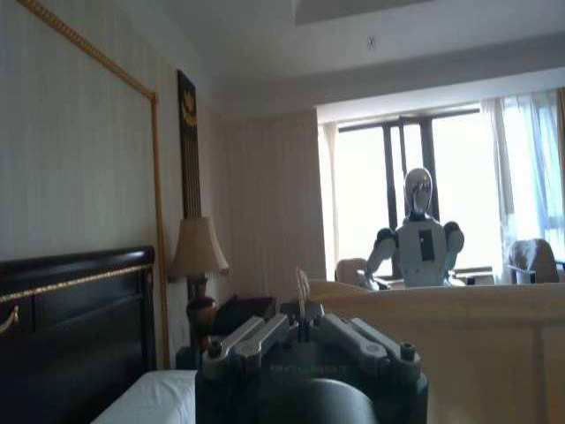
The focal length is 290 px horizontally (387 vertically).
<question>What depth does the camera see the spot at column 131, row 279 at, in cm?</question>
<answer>161.9 cm.</answer>
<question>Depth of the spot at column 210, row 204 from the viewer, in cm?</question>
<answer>296.4 cm.</answer>
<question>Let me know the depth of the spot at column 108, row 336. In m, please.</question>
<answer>1.418 m.</answer>
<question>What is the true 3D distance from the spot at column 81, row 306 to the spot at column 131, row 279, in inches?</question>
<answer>13.8 in.</answer>
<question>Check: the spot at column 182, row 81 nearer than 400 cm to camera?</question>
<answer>Yep.</answer>
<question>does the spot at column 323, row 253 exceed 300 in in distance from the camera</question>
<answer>Nope.</answer>
